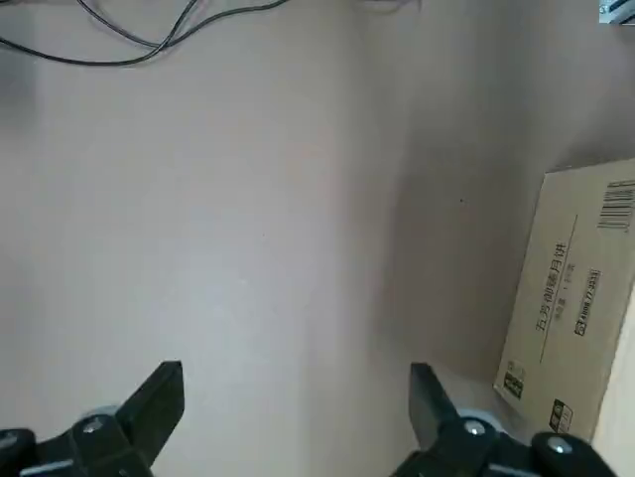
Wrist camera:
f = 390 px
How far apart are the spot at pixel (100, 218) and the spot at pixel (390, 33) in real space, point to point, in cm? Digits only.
50.6
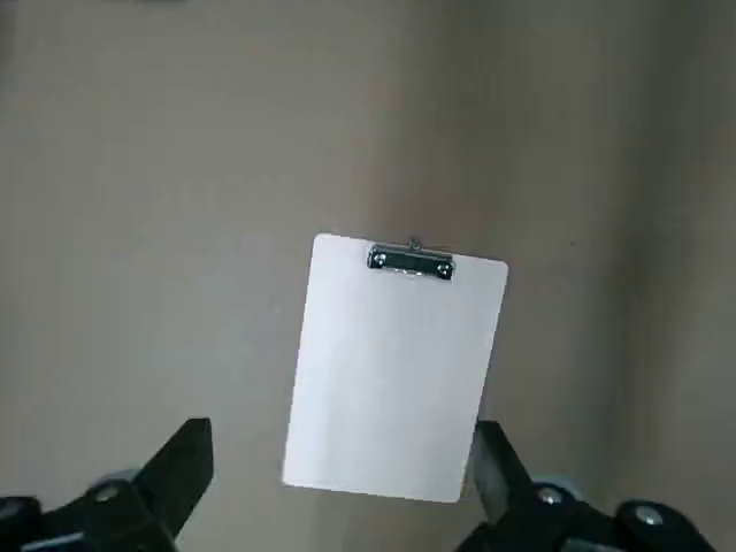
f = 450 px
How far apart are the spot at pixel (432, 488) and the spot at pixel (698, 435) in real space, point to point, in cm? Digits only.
33.9
